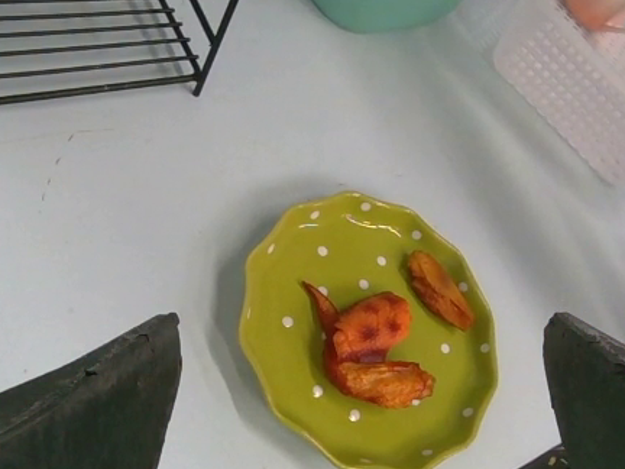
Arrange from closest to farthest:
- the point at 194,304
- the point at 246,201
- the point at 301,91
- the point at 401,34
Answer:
the point at 194,304 → the point at 246,201 → the point at 301,91 → the point at 401,34

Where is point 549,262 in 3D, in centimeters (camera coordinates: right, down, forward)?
(21.3, 2.5, 54.2)

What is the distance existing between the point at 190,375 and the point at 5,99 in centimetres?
20.4

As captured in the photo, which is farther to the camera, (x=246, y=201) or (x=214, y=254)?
(x=246, y=201)

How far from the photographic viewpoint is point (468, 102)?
1.938 feet

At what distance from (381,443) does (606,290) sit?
0.295 meters

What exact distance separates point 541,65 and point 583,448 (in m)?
0.519

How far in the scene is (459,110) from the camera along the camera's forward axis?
0.579 m

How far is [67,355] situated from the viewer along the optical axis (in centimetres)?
35.1

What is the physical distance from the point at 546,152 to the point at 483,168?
0.311 ft

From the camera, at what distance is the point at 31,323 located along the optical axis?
35.1cm

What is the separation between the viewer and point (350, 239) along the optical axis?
451mm

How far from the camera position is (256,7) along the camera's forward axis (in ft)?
1.722

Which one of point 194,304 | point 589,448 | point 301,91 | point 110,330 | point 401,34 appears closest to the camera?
point 589,448

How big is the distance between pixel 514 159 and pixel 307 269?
26.8 centimetres

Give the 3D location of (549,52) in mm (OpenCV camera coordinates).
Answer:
(215, -165, 549)

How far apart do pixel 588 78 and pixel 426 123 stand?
150 mm

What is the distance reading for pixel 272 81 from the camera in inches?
19.62

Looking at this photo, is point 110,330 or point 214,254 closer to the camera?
point 110,330

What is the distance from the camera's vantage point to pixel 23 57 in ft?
1.376

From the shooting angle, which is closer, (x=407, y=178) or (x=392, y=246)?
(x=392, y=246)

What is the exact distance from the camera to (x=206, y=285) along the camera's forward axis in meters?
0.401

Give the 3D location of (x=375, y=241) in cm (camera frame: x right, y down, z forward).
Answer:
(4.7, 0.5, 45.9)
